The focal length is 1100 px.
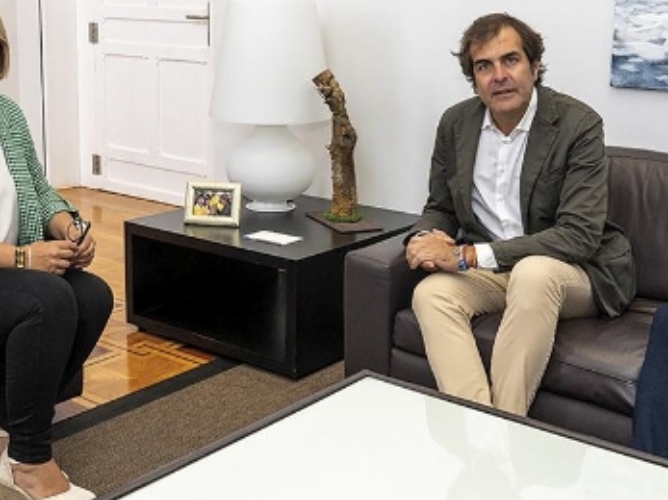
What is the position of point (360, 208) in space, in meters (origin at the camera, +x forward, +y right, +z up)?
(3.76, 0.09, 0.14)

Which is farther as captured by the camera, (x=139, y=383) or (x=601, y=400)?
(x=139, y=383)

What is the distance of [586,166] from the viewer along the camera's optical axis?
106 inches

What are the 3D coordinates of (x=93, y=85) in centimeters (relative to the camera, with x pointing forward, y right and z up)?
(558, -123, 84)

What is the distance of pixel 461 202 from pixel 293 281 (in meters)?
0.54

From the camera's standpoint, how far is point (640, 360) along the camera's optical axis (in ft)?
7.75

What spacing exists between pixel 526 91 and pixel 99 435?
1362mm

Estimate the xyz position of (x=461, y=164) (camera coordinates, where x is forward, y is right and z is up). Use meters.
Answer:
(2.83, 0.32, 0.22)

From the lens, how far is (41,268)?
238 cm

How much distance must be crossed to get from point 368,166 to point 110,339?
1.06 m

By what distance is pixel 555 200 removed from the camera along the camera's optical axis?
8.99 feet

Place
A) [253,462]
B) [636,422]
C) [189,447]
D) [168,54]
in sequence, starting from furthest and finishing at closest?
[168,54] → [189,447] → [636,422] → [253,462]

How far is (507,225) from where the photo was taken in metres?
2.80

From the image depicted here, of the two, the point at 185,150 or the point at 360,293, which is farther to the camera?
the point at 185,150

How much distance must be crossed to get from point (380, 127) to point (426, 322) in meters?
1.32

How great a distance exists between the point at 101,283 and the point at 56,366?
28 cm

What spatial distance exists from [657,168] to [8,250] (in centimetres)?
160

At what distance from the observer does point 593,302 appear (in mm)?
2625

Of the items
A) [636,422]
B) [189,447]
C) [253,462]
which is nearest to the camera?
[253,462]

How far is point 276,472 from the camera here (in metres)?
1.78

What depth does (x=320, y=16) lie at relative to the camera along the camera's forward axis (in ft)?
12.5

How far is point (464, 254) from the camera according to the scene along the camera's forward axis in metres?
2.68
